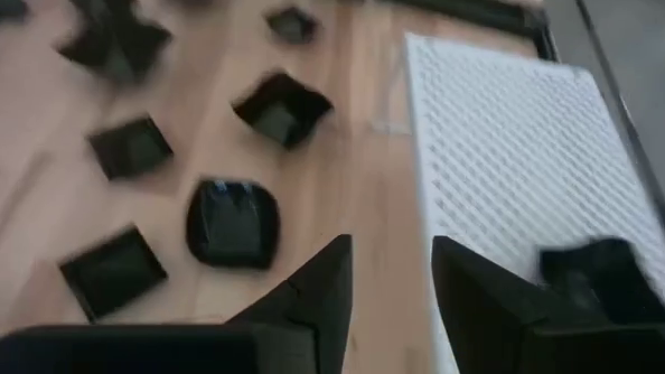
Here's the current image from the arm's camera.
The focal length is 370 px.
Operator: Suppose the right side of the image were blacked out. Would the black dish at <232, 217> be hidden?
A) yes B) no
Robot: B
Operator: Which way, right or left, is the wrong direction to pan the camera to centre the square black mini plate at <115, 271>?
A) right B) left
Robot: A
